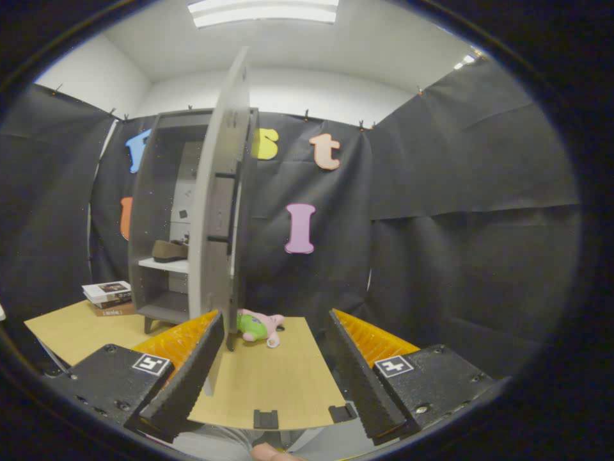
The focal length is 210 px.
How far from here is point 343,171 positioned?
3.685ft

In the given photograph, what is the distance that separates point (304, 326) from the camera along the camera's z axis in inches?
37.89

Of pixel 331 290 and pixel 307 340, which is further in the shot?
pixel 331 290

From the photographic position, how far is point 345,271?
1.120 meters

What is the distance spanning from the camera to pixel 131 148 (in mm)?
860

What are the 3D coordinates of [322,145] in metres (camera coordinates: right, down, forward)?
(0.107, -0.581, 1.133)

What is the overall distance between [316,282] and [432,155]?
94.7cm

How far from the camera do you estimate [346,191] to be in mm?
1150

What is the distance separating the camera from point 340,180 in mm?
1118

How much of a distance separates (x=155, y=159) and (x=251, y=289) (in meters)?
0.885

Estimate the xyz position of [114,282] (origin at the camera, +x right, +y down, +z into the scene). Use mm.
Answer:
(-999, 325, 687)

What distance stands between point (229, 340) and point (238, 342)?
0.096m

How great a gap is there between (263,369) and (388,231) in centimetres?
90.3

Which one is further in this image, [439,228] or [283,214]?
[283,214]

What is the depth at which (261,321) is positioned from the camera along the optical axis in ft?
2.409

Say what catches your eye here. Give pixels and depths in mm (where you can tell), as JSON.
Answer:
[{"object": "wooden table", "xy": [267, 390]}, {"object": "brown shoe", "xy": [169, 250], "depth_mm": 629}, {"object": "dark handle", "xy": [234, 198]}, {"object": "tall grey shoe cabinet", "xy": [158, 211], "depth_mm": 669}]

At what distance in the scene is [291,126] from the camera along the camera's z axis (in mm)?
1126
